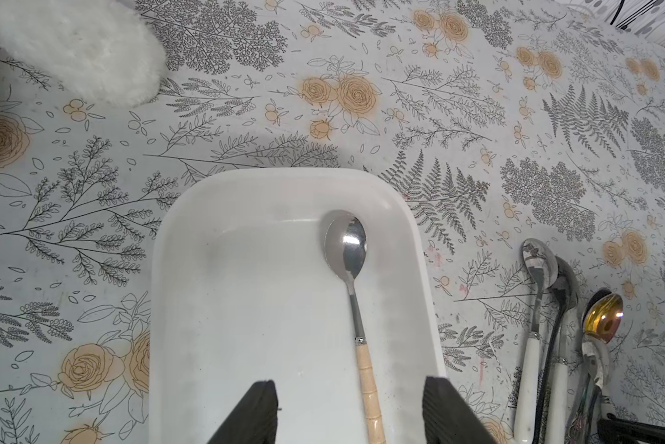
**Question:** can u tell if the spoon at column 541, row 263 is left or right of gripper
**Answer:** right

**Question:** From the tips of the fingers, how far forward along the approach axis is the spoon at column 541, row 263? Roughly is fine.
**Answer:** approx. 21 cm

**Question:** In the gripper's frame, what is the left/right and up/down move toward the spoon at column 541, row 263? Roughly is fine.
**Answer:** 20 cm to the right, then 10 cm down

